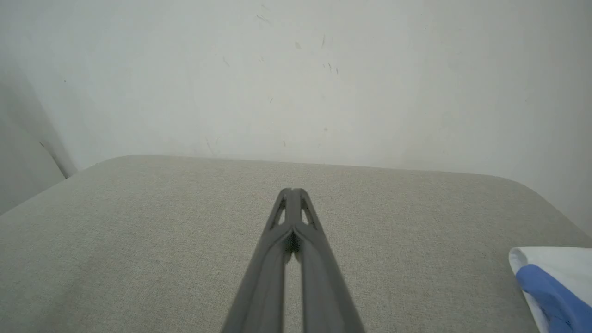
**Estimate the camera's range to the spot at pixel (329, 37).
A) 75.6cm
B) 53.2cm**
B)

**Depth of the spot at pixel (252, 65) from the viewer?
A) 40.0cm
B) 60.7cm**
B)

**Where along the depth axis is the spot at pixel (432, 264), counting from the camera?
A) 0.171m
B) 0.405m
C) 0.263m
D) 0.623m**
C)

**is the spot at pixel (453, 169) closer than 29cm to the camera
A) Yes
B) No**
B)

